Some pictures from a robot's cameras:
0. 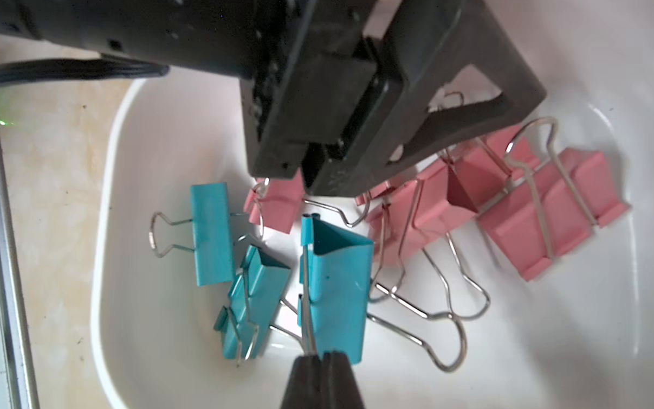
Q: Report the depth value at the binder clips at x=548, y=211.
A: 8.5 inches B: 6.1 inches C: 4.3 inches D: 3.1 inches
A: B
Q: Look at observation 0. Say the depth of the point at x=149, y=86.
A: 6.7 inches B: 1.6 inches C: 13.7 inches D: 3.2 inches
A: A
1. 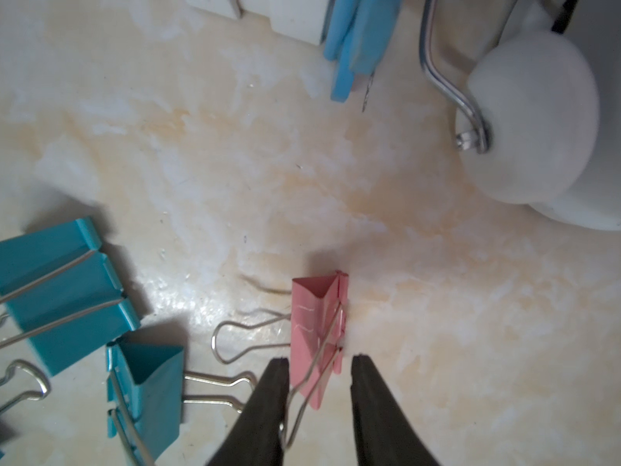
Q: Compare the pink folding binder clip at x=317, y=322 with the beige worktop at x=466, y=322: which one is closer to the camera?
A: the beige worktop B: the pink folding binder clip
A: B
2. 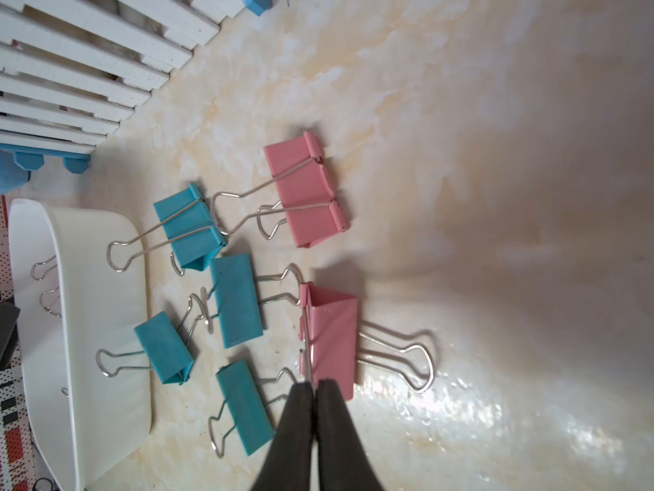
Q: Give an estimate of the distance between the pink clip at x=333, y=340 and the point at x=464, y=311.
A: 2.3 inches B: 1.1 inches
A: A
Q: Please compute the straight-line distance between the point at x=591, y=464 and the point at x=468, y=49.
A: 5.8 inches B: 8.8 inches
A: A
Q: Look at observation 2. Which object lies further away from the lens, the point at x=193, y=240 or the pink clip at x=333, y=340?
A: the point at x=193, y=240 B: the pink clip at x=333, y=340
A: A
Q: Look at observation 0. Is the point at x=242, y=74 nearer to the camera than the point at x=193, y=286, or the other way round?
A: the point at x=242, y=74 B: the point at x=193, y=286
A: A
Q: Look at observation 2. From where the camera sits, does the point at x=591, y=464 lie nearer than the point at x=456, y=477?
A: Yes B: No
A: A
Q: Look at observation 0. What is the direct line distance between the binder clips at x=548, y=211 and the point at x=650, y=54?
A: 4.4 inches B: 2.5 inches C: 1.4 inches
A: B
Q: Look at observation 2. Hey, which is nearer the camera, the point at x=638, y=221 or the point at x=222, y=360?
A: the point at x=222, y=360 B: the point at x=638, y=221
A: B
